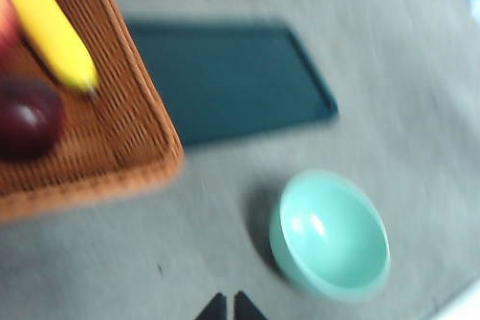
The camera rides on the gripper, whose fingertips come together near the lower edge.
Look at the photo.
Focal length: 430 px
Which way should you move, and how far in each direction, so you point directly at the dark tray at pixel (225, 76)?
left: 0.8 centimetres, then up: 3.0 centimetres
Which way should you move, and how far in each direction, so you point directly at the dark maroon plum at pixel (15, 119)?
left: 14.4 centimetres, then up: 2.0 centimetres
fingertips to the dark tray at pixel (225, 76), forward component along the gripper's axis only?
41.0 centimetres
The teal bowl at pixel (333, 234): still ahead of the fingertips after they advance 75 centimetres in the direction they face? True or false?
false
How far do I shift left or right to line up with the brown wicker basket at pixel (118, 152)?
left: 9.9 centimetres
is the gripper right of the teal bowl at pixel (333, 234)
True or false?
false
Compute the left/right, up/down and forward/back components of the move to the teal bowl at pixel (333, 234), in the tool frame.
right: 10.6 centimetres, then down: 12.1 centimetres, then forward: 30.8 centimetres
